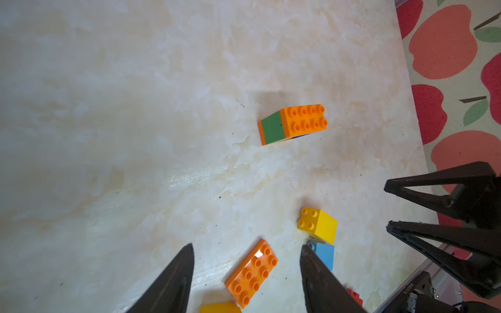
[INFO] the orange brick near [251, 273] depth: 8 inches
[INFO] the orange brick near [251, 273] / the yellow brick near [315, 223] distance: 4 inches
